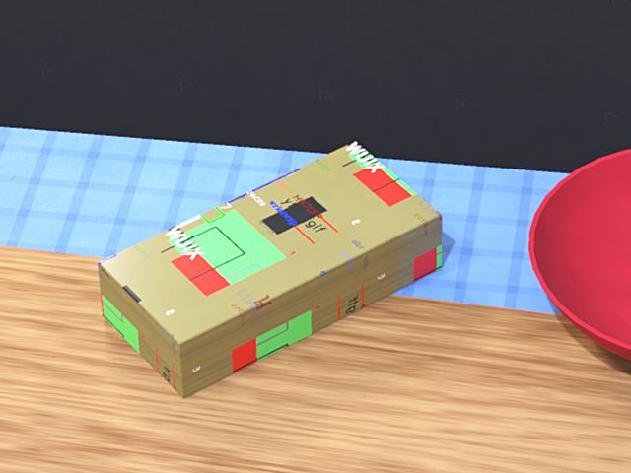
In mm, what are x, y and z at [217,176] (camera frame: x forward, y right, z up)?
(1628, -60, 37)

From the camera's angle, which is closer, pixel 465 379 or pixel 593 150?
pixel 465 379

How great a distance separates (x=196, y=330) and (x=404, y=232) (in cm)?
14.2

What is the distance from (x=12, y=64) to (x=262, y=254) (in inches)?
16.66

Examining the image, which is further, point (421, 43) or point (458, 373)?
point (421, 43)

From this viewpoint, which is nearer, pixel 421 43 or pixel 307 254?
pixel 307 254

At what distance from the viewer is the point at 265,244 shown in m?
1.513

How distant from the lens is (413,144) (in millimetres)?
1855

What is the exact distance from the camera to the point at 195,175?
162.9cm

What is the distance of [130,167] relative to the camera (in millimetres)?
1637

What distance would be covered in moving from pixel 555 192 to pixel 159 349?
0.250 meters

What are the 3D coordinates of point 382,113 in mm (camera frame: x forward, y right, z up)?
(1842, 46, 86)

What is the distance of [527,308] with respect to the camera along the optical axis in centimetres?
153.1

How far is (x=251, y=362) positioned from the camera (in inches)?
59.00

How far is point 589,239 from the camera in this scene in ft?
5.080

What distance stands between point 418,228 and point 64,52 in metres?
0.420

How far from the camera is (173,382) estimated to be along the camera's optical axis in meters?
1.483

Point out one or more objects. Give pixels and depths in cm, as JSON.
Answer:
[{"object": "box", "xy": [269, 267], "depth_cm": 149.8}]
